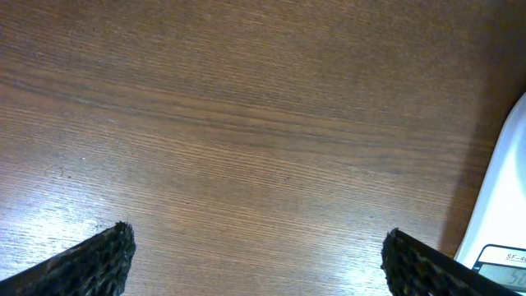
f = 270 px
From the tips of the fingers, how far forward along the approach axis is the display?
Looks like 0.081m.
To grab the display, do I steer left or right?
Right, no doubt.
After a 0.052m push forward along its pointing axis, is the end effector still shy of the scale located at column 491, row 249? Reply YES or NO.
YES
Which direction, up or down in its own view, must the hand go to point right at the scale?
Nudge it down.
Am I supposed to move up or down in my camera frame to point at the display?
It's down.
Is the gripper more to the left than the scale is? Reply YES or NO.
YES
